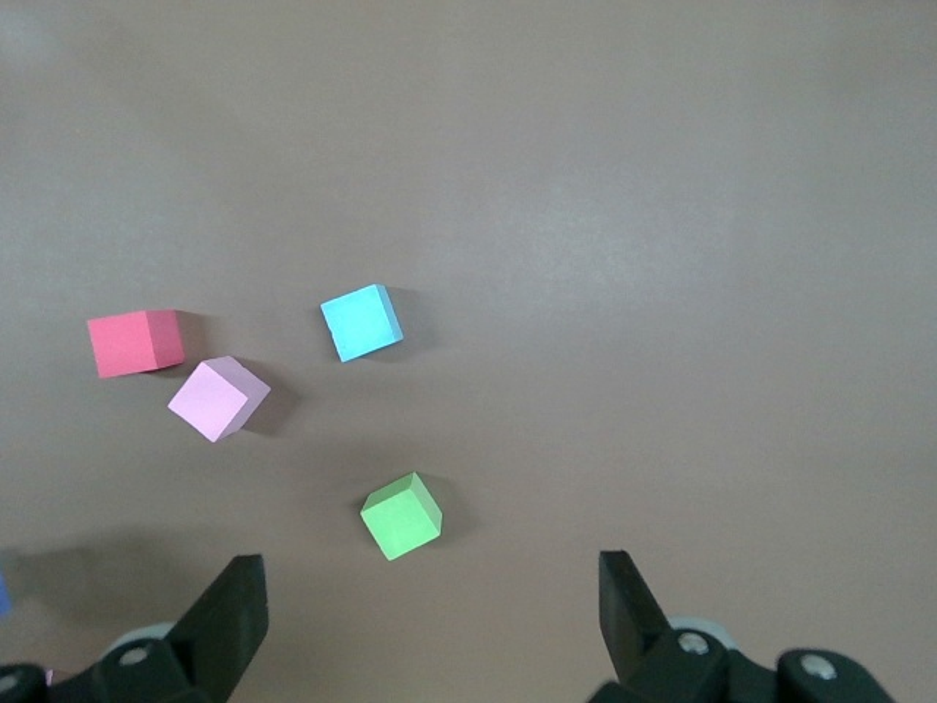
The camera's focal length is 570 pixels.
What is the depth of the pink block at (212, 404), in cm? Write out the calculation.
Physical size ≈ 8.2 cm
Edge pixels: (195, 428), (243, 366)
Size in pixels = √((243 − 195)² + (428 − 366)²) = 78 px
Distance = focal length × physical size / size in pixels = 570 × 8.2 / 78 = 59.9 cm
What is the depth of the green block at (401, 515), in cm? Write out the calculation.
Physical size ≈ 6.9 cm
Edge pixels: (387, 486), (418, 547)
Size in pixels = √((418 − 387)² + (547 − 486)²) = 68 px
Distance = focal length × physical size / size in pixels = 570 × 6.9 / 68 = 57.8 cm
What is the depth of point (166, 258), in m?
0.61
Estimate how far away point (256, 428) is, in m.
0.63
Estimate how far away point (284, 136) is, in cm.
59.9
